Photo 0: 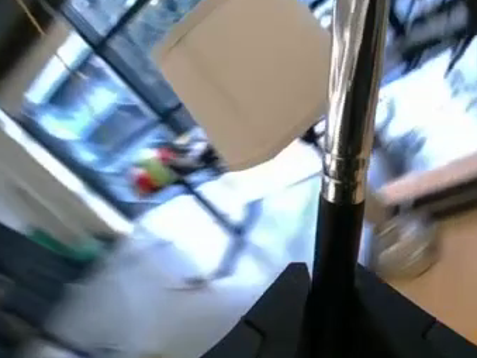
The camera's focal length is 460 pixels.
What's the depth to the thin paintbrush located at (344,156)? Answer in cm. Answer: The camera is 7 centimeters from the thin paintbrush located at (344,156).
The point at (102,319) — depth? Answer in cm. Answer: The depth is 414 centimeters.
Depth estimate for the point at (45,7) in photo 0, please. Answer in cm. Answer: 407 centimeters or so.
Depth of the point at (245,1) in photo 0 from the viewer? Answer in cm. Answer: About 58 centimeters from the camera.
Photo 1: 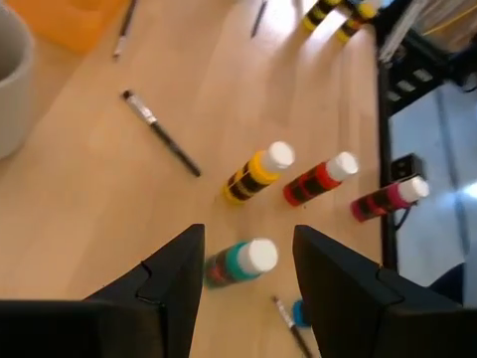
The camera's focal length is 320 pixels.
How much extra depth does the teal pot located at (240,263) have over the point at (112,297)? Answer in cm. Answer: The teal pot located at (240,263) is farther by 20 centimeters.
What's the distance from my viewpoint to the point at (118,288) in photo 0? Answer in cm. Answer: Somewhere near 446 centimeters.
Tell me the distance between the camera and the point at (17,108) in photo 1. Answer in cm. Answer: Roughly 23 centimeters.
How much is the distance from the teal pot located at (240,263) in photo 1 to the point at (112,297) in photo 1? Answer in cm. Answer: Roughly 21 centimeters.
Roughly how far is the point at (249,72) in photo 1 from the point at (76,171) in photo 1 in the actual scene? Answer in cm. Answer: I get 30 centimeters.
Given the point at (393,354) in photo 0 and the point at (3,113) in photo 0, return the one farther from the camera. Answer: The point at (3,113) in photo 0 is the farther one.
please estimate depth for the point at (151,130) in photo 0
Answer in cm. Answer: Somewhere near 459 centimeters.
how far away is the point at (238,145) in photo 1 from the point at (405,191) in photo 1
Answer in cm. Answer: Best guess: 22 centimeters.
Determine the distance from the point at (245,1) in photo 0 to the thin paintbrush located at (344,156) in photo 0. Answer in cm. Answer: 55 centimeters
